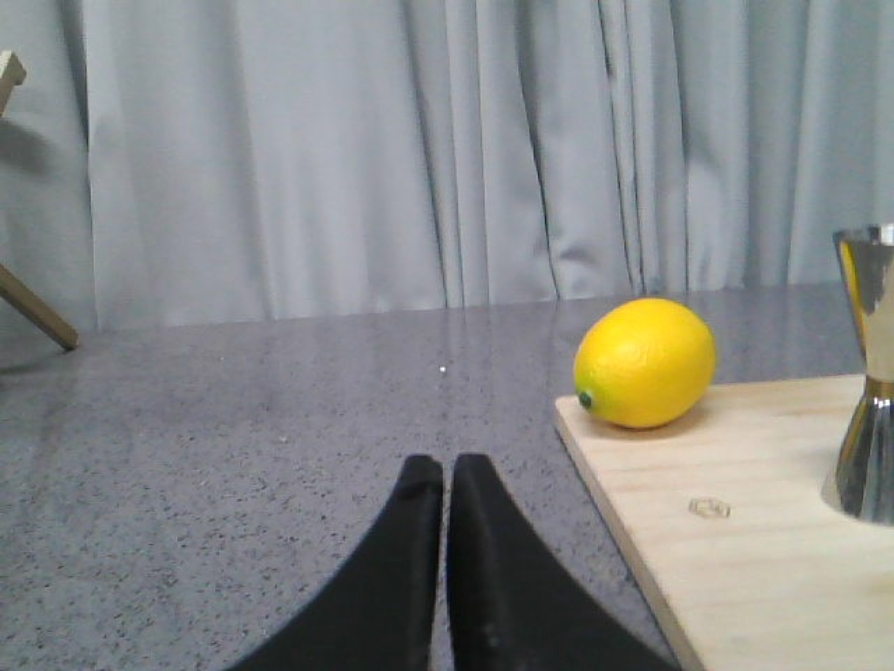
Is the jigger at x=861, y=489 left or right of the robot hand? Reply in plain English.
Right!
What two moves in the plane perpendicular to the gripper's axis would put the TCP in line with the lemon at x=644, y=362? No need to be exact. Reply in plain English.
In the tool frame, pointing the fingers straight at the lemon at x=644, y=362 calls for a shift of 11 cm right and 8 cm down.
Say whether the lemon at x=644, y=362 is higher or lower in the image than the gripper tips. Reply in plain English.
The lemon at x=644, y=362 is higher in the image.
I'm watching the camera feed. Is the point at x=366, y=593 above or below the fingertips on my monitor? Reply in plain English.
In the picture, the point at x=366, y=593 is below the fingertips.
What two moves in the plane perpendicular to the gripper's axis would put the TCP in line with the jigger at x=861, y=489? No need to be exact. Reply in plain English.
It's 18 cm right and 10 cm down in the gripper's frame.
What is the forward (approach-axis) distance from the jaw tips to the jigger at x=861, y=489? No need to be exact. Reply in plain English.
The jigger at x=861, y=489: 15 cm.
